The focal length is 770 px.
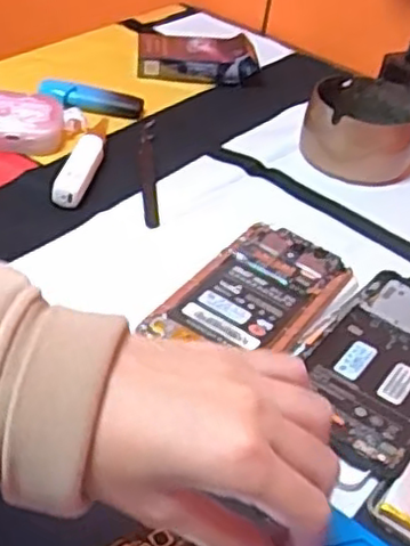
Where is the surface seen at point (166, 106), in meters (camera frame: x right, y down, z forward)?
(-0.033, -0.139, 0.650)

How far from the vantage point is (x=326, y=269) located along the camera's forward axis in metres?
0.48

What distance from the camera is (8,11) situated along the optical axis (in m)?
1.74

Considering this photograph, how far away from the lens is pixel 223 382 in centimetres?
26.9

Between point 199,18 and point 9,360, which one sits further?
point 199,18

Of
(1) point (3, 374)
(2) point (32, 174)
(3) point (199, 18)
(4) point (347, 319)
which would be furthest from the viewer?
(3) point (199, 18)

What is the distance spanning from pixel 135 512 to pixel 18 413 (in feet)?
0.18

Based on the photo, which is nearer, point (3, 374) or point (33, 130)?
point (3, 374)

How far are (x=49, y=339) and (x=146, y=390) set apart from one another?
0.123ft

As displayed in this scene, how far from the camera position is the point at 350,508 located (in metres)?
0.36

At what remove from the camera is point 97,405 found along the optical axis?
0.26 metres

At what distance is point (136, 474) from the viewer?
25.6cm

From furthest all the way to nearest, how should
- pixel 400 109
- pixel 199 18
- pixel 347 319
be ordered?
pixel 199 18, pixel 400 109, pixel 347 319

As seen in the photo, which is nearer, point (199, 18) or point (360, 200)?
point (360, 200)

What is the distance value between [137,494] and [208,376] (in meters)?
0.05

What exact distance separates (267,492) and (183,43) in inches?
20.70

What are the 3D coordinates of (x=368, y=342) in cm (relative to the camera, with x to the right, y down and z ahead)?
(9.0, 3.9, 42.9)

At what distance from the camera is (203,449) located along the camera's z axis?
0.822ft

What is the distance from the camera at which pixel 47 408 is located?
25.0cm

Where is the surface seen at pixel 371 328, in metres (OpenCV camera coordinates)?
(0.094, 0.032, 0.441)

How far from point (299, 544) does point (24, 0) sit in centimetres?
164.0

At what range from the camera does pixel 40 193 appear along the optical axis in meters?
0.52

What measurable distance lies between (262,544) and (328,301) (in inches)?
7.73
